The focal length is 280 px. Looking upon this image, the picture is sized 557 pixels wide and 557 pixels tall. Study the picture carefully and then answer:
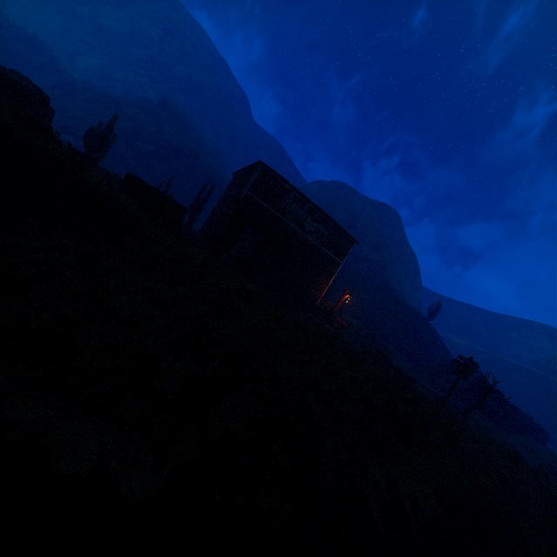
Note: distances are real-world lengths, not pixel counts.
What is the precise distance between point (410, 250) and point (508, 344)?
44.5m

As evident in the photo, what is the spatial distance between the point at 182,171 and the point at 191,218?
24990 mm

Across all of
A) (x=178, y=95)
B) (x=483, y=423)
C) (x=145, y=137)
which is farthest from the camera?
(x=178, y=95)

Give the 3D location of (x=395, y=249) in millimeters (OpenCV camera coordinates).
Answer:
(24129, -6010, 57406)

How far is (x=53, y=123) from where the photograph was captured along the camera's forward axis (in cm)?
3969

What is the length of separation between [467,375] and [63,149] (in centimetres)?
2319

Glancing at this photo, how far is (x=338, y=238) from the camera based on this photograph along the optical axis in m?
22.6

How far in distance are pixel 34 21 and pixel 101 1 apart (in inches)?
1057

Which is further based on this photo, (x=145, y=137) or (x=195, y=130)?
(x=195, y=130)

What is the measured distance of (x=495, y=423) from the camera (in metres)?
24.4

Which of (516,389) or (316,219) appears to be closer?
(316,219)

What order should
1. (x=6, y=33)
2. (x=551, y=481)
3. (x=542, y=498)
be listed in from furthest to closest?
1. (x=6, y=33)
2. (x=551, y=481)
3. (x=542, y=498)

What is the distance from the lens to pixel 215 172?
49031mm

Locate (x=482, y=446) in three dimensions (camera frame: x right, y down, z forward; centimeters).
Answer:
(974, 800, 1330)

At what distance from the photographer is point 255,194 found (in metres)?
19.3

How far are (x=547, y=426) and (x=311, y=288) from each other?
50.5 meters

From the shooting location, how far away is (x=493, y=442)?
14539 millimetres

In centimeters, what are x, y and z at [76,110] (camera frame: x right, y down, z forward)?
(-3151, -2623, 4338)

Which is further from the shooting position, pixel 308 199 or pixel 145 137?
pixel 145 137

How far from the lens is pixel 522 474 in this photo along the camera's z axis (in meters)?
13.2

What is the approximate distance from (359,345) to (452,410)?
7.76 meters

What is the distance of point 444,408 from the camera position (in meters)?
16.0

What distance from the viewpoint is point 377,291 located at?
38656mm
